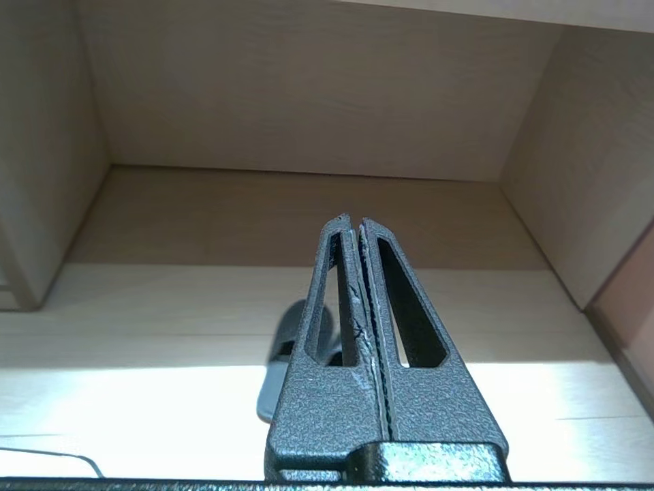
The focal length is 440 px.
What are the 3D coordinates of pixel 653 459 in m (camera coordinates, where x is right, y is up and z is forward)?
(0.585, -0.384, 0.783)

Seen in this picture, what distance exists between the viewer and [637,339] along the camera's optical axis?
0.88m

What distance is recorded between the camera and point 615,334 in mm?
938

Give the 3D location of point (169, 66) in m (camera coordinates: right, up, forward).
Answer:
(-0.393, 0.447, 1.091)

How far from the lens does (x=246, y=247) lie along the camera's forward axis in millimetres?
1069

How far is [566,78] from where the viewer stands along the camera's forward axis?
3.563 feet

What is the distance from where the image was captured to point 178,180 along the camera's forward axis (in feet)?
4.04

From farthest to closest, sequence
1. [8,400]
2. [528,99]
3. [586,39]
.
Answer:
[528,99] → [586,39] → [8,400]

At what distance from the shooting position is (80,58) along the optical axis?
1.02 m

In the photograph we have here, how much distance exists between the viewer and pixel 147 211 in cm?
112.1

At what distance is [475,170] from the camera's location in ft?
4.50

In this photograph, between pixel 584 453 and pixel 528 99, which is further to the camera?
pixel 528 99

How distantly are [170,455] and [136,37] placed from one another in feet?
3.04

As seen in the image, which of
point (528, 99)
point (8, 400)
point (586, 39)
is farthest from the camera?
point (528, 99)

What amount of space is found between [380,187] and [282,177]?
0.963ft

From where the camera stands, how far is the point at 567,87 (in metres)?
1.08

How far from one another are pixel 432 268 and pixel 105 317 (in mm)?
742

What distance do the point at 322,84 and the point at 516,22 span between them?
0.50 m

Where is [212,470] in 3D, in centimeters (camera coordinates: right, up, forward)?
(-17.5, -34.2, 66.3)

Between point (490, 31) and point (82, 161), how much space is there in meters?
1.05

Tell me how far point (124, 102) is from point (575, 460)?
4.197 feet

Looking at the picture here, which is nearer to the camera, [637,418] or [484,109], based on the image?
[637,418]

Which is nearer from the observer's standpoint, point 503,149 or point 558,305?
point 558,305
